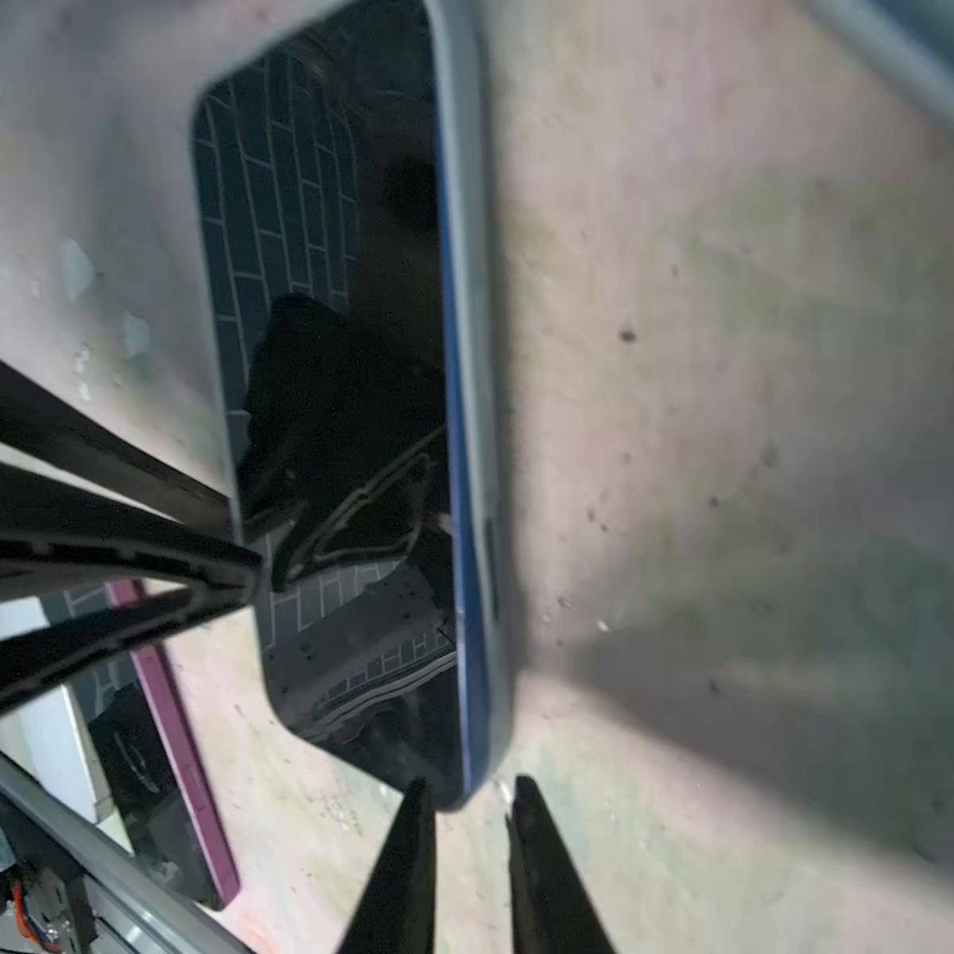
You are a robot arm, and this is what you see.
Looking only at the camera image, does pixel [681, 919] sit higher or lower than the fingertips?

Pixel [681, 919] is lower in the camera image.

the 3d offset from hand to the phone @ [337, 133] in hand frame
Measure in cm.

The phone is 2.3 cm to the left, 10.0 cm up and 6.2 cm forward.

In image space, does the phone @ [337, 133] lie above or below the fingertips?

In the camera image, the phone @ [337, 133] is above the fingertips.

